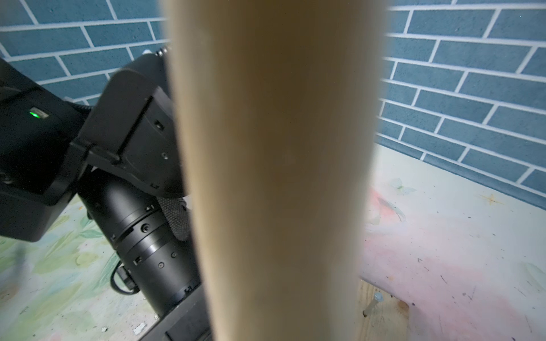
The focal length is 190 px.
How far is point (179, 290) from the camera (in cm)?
12.1
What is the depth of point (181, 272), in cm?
12.4
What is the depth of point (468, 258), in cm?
27.7
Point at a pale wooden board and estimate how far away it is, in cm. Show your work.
Position in the image: (384, 326)
Opposite edges: (357, 310), (409, 311)
Apparent span = sqrt((409 - 357)**2 + (311 - 310)**2) = 52 px
Real span ~ 5.2 cm
Distance from the camera = focal length * real span / apparent span = 190 * 5.2 / 52 = 19.0 cm
